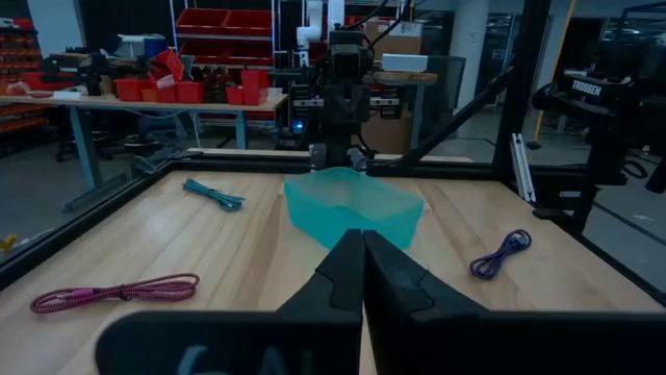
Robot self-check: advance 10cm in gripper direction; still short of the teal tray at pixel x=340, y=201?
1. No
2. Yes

2

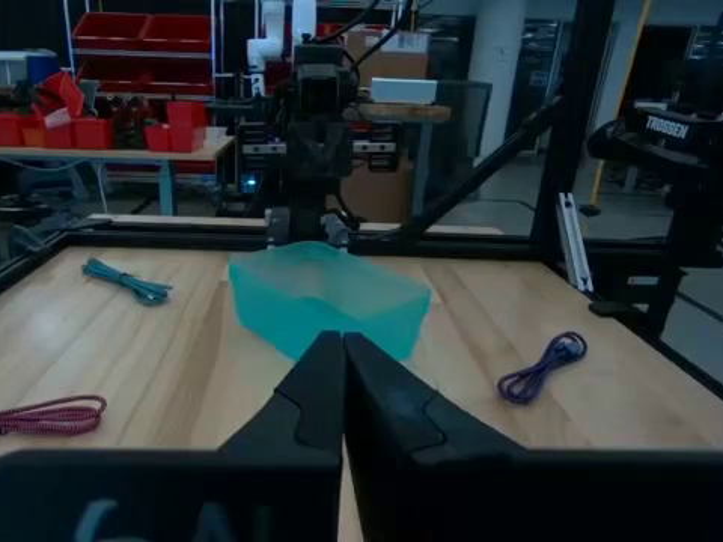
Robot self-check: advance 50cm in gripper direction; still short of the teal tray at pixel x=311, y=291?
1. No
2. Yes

1

